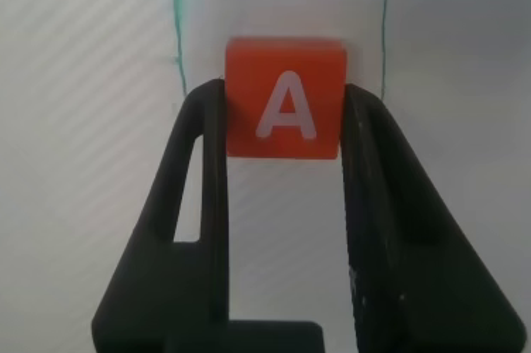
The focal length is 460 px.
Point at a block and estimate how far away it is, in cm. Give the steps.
Pixel: (285, 72)
Endpoints: (228, 98), (342, 98)
Size in pixels = 342 − 228 = 114 px
Real size ≈ 2.9 cm
Distance from the camera = focal length × real size / size in pixels = 460 × 2.9 / 114 = 11.7 cm
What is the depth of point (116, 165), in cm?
14.3
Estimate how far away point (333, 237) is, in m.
0.15
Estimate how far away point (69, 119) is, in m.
0.14
